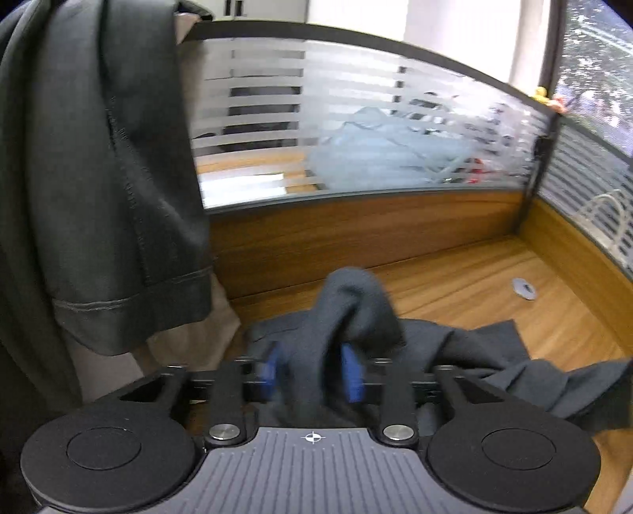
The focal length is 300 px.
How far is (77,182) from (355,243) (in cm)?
37.1

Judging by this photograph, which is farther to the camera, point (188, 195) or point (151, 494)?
point (188, 195)

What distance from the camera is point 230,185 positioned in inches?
12.62

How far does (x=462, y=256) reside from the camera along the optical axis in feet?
1.768

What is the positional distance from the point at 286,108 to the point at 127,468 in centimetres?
32.8

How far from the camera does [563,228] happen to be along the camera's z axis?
500 mm

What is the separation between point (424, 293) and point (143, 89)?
0.441m

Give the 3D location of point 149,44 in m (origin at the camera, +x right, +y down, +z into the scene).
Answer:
(-0.094, -0.133, 0.117)

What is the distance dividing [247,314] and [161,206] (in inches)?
9.91

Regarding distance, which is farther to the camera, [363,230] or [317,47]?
[363,230]

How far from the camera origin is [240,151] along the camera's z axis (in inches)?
11.81

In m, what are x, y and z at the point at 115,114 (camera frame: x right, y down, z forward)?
(-0.112, -0.091, 0.126)

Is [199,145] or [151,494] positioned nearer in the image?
[151,494]

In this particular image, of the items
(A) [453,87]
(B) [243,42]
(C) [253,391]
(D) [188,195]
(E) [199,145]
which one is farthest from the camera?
(A) [453,87]

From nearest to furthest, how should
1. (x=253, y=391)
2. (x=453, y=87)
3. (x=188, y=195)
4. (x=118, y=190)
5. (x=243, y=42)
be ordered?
1. (x=253, y=391)
2. (x=118, y=190)
3. (x=188, y=195)
4. (x=243, y=42)
5. (x=453, y=87)

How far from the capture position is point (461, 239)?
54.5 centimetres

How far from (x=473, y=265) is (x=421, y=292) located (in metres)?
0.158

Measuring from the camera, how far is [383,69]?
295 mm

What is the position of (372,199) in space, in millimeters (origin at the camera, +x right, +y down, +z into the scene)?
(83, -102, 403)

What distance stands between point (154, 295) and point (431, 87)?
410 mm

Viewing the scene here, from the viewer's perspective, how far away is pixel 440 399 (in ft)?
0.258

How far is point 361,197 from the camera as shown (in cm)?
39.2

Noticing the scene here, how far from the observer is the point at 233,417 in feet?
0.218
